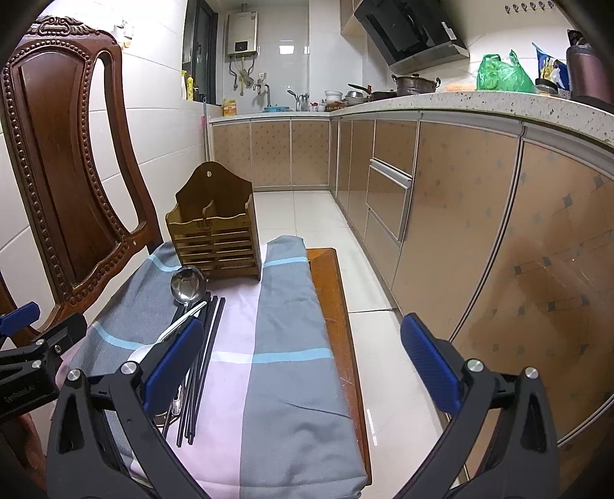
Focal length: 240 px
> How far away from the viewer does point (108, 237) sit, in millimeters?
Looks like 317 millimeters.
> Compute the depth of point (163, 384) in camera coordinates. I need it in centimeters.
6.3 centimeters.
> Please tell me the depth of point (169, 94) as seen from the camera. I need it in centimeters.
It's 107.0 centimeters away.
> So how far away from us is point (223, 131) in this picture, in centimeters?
Looks like 198.1 centimeters.
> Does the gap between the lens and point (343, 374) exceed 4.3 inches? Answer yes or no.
Yes
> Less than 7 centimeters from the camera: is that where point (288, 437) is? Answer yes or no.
No
